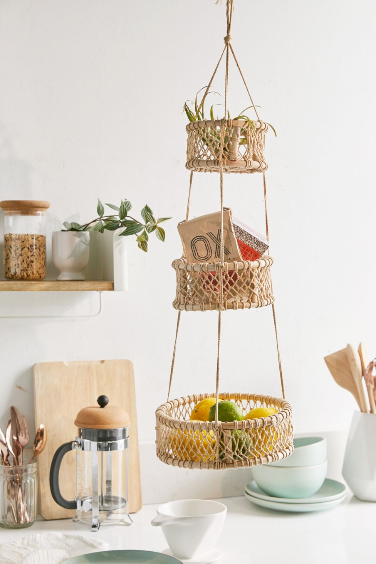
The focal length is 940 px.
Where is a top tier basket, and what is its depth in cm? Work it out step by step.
Position in the image: (233, 148)
Opposite edges: (187, 146), (264, 145)
Size in pixels = √((264 − 187)² + (146 − 145)²) = 77 px
Real size ≈ 15.0 cm
Distance from the camera = focal length × real size / size in pixels = 940 × 15.0 / 77 = 183.1 cm
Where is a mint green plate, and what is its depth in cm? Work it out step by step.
Position in the image: (318, 497)
Opposite edges: (247, 493), (344, 491)
Size in pixels = √((344 − 247)² + (493 − 491)²) = 97 px
Real size ≈ 23.3 cm
Distance from the camera = focal length × real size / size in pixels = 940 × 23.3 / 97 = 225.8 cm
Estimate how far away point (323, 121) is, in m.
2.42
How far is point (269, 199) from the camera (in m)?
2.38
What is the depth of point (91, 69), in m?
2.23
